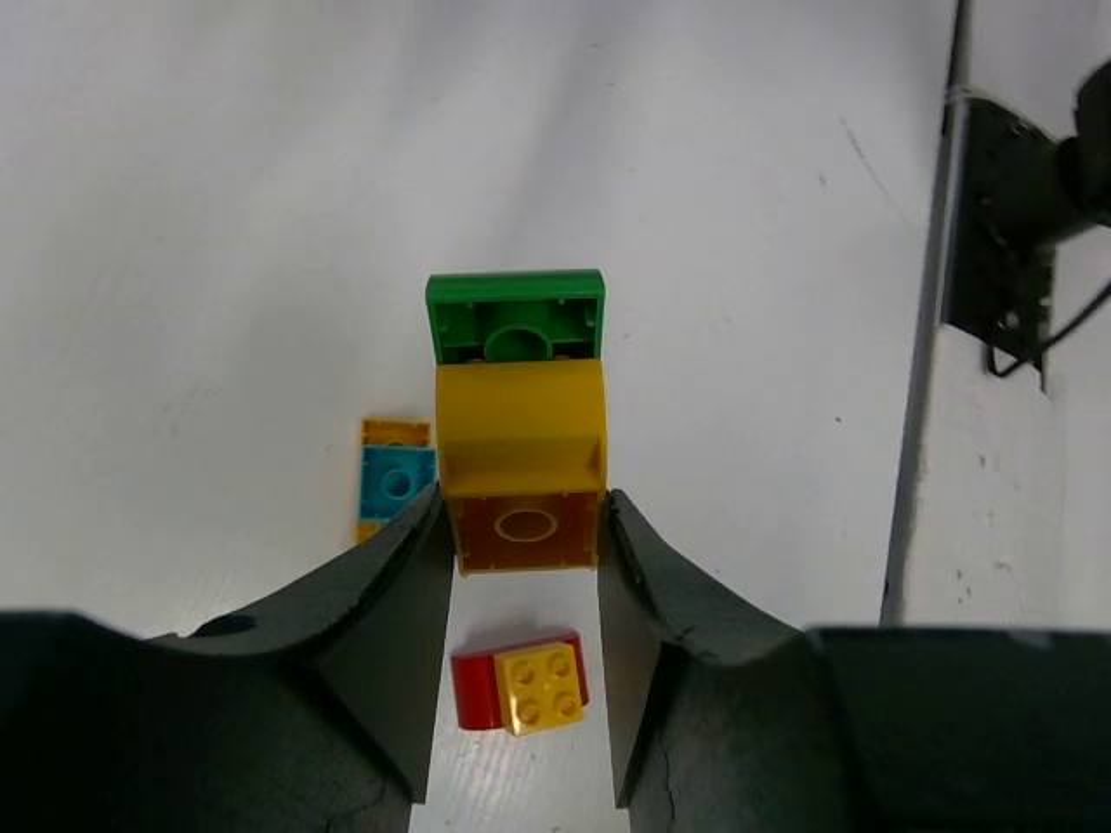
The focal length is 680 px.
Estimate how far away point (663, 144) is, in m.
0.414
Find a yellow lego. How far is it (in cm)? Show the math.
Position in the image: (539, 677)
Edges: (530, 648), (546, 728)
Size in the image = √((546 - 530)² + (728 - 648)²) = 82 px
True size ≈ 3.3 cm
Distance from the camera = focal length · true size / size in the image = 680 · 3.3 / 82 = 27.4 cm
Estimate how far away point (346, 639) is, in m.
0.071
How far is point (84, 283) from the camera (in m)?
0.296
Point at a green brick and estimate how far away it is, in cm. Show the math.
Position in the image: (504, 316)
Edges: (430, 319), (602, 313)
Size in the image = √((602 - 430)² + (319 - 313)²) = 172 px
True size ≈ 3.1 cm
Distance from the camera = focal length · true size / size in the image = 680 · 3.1 / 172 = 12.3 cm
